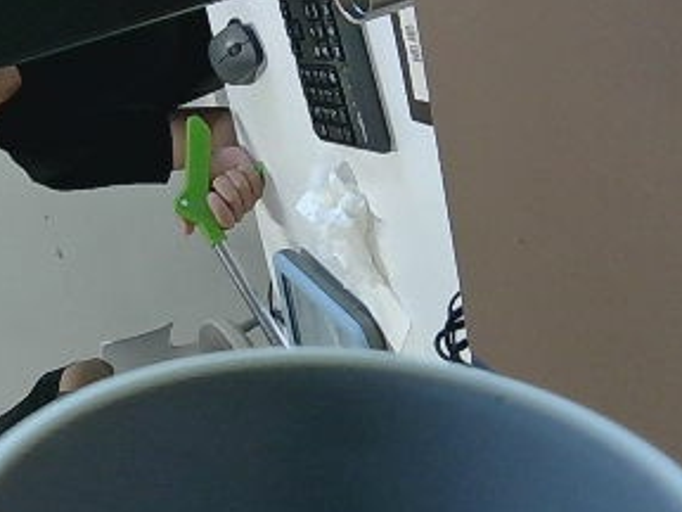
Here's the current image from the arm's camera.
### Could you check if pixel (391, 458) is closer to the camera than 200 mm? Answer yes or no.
yes

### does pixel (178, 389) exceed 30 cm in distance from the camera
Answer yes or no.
no

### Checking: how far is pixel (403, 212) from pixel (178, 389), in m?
roughly 0.899 m

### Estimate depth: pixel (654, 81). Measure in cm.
roughly 50.8 cm

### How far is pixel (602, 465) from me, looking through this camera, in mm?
roughly 140 mm

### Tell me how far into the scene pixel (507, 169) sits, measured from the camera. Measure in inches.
roughly 25.4 in

